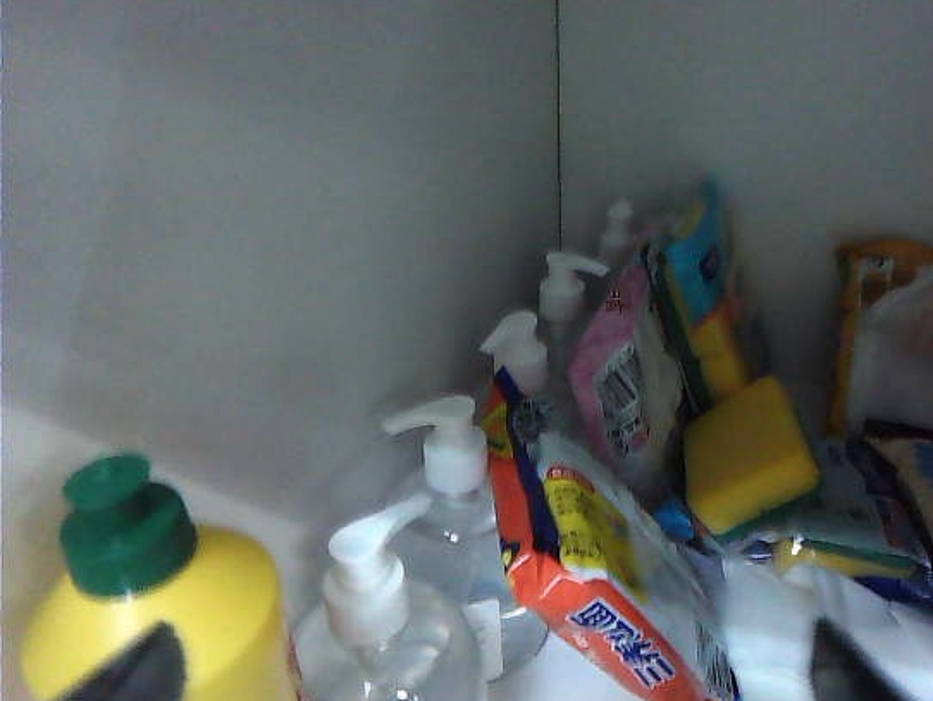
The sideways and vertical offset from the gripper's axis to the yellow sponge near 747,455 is 11 cm to the right and 21 cm down.
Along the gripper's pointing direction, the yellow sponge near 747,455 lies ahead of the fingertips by 28 cm.
